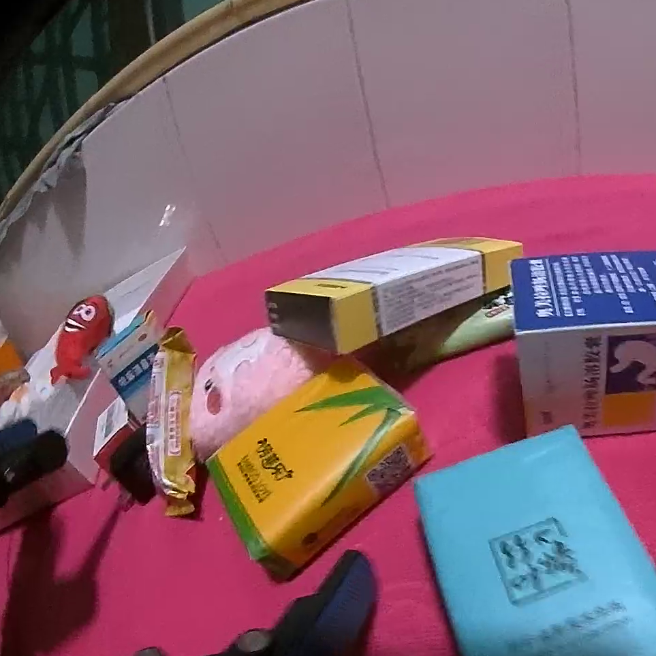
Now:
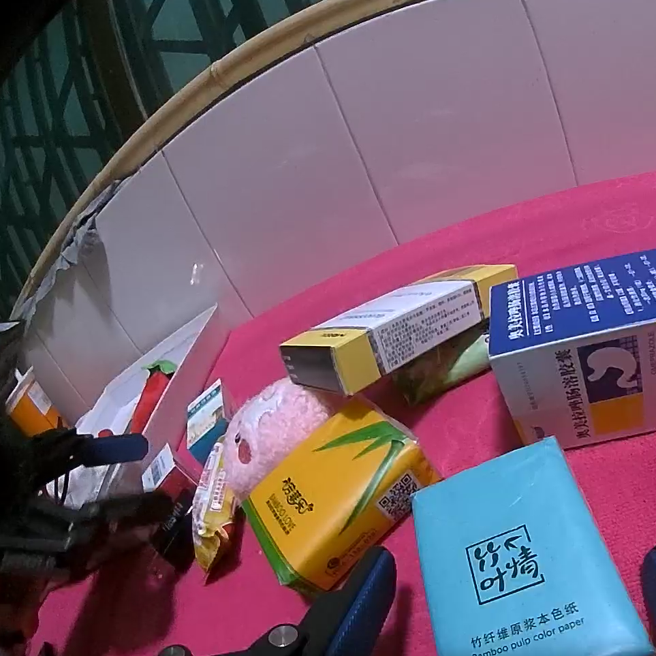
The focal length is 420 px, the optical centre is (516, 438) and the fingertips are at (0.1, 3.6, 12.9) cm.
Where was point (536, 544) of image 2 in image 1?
[571, 539]
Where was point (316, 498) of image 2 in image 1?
[296, 465]
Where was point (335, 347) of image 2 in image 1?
[335, 298]
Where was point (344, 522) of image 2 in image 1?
[327, 494]
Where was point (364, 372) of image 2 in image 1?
[361, 331]
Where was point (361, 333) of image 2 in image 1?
[365, 288]
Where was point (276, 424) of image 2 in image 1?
[255, 374]
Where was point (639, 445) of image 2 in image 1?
[643, 442]
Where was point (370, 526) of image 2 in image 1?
[353, 500]
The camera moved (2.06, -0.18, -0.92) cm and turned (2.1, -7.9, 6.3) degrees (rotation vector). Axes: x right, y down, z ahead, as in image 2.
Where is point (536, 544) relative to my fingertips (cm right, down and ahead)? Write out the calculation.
Match in image 1: (571, 539)
Lens distortion: small
Corrected for the turn = (571, 539) rotated by (-2.1, 7.9, -6.3) degrees = (644, 549)
Shift in x = 644 - 536 = 108 px
Pixels from centre = 644 - 516 = 128 px
Depth = (focal length * move right - pixels from centre * move ahead) / shift = (420 * 2.06 - 128 * (-0.92)) / 108 = (865.2 - (-117.76)) / 108 = 982.96 / 108 = 9.1 cm
Right of the camera = (x - centre x) * depth / focal length = (536 - 516) * 9.1 / 420 = 0.4 cm
Down from the camera = (y - centre y) * depth / focal length = (544 - 438) * 9.1 / 420 = 2.3 cm
From the fingertips = (right, down, depth) - fingertips = (0.4, 2.3, 9.1) - (0.1, 3.6, 12.9) = (0.3, -1.3, -3.8) cm
Between the fingers? no
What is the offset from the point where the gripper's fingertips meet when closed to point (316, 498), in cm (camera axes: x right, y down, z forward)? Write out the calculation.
Match in image 1: (296, 465)
Lens distortion: significant, but it mostly cancels in the depth
Corrected for the turn = (296, 465) rotated by (-2.1, 7.9, -6.3) degrees = (369, 498)
Shift in x = 369 - 316 = 53 px
Pixels from centre = 369 - 516 = -147 px
Depth = (focal length * move right - pixels from centre * move ahead) / shift = (420 * 2.06 - (-147) * (-0.92)) / 53 = (865.2 - 135.24) / 53 = 729.96 / 53 = 13.8 cm
Right of the camera ≈ -7.2 cm
Down from the camera ≈ 2.2 cm
From the fingertips = (right, down, depth) - fingertips = (-7.2, 2.2, 13.8) - (0.1, 3.6, 12.9) = (-7.3, -1.4, 0.9) cm
Between the fingers? no
